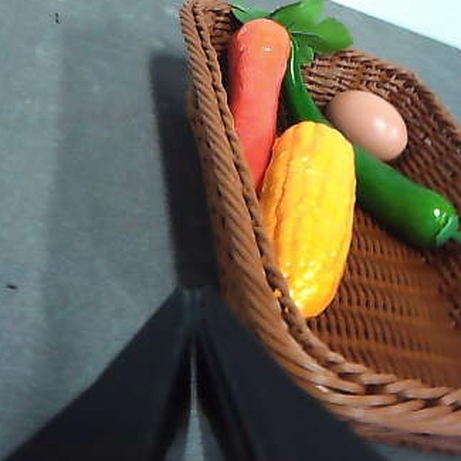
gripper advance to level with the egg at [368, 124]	31.1cm
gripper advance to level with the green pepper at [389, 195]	24.4cm
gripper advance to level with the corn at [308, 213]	16.0cm
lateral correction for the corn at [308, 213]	right
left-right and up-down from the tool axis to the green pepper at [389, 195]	11.5cm right, 8.8cm down
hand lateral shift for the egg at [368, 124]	11.7cm right
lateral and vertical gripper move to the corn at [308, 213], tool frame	5.1cm right, 5.9cm down
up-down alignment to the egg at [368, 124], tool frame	6.6cm down
